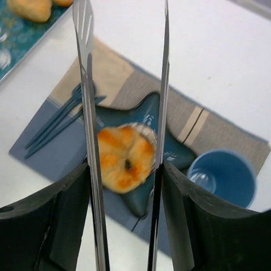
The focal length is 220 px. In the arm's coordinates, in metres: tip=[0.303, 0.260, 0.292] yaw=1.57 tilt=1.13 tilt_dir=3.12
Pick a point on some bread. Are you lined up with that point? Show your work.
Bread: at (122, 158)
Going straight down, the gripper lands at: (125, 182)
Gap right in the picture ≈ -0.005 m
Gap up in the picture ≈ 0.037 m
Picture right, in the arm's axes = (cos(yaw), sin(yaw)) = (cos(1.57), sin(1.57)) = (0.001, 1.000)
Picture up, in the arm's axes = (-sin(yaw), cos(yaw)) = (-1.000, 0.001)
Move = gap right * picture right + gap up * picture up = -0.005 * (0.001, 1.000) + 0.037 * (-1.000, 0.001) = (-0.037, -0.005) m
Target = tip + move = (0.303, 0.260) + (-0.037, -0.005) = (0.266, 0.255) m
Length of the move = sqrt((-0.037)^2 + (-0.005)^2) = 0.037 m
Lined up (within 0.02 m)? 0.037 >= 0.02, so no
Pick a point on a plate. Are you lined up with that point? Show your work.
Plate: at (144, 110)
Going straight down, the gripper lands at: (125, 182)
Gap right in the picture ≈ 0.034 m
Gap up in the picture ≈ 0.128 m
Picture right, in the arm's axes = (cos(yaw), sin(yaw)) = (cos(1.57), sin(1.57)) = (0.001, 1.000)
Picture up, in the arm's axes = (-sin(yaw), cos(yaw)) = (-1.000, 0.001)
Move = gap right * picture right + gap up * picture up = 0.034 * (0.001, 1.000) + 0.128 * (-1.000, 0.001) = (-0.128, 0.034) m
Target = tip + move = (0.303, 0.260) + (-0.128, 0.034) = (0.175, 0.294) m
Length of the move = sqrt((-0.128)^2 + 0.034^2) = 0.132 m
Lined up (within 0.02 m)? 0.132 >= 0.02, so no
